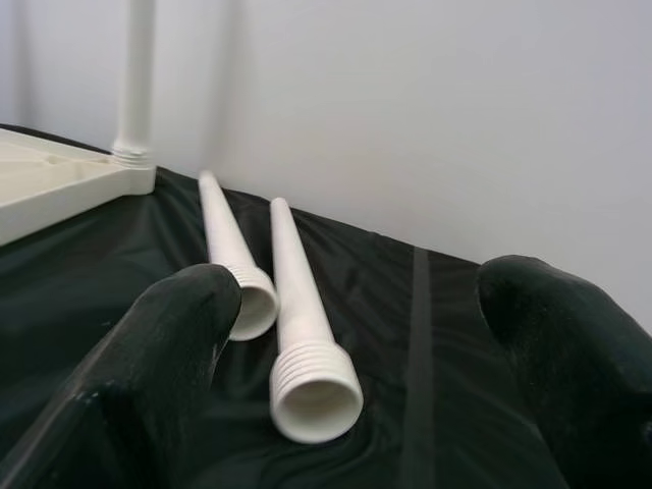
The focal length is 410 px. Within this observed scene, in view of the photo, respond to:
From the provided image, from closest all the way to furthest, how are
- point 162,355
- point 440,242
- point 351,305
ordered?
point 162,355, point 351,305, point 440,242

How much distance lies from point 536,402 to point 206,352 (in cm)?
6.4

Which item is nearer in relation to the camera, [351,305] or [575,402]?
[575,402]

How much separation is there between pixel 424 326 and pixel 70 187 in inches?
14.28

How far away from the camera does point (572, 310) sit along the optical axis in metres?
0.071

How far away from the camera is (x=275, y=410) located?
20.3 cm

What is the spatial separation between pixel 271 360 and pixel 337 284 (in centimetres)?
13.9

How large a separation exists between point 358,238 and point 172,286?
453 mm

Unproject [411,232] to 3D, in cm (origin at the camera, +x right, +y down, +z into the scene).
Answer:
(11.3, -0.8, 55.4)

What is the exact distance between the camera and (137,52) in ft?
1.541

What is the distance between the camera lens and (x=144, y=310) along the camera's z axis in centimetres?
7.0

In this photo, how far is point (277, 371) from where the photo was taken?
0.215 m

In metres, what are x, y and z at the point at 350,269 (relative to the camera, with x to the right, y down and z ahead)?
(0.024, 0.031, 0.422)

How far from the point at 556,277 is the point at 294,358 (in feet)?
0.526

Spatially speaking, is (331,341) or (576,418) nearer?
(576,418)

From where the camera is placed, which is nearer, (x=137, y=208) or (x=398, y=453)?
(x=398, y=453)

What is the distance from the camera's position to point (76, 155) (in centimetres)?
50.6

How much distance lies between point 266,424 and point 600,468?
0.171m

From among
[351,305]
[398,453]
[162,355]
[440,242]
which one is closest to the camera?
[162,355]

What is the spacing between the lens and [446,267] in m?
0.502

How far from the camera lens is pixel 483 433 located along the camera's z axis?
233 mm

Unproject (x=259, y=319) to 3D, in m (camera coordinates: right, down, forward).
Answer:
(-0.047, 0.055, 0.284)

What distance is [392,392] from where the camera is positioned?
249 millimetres
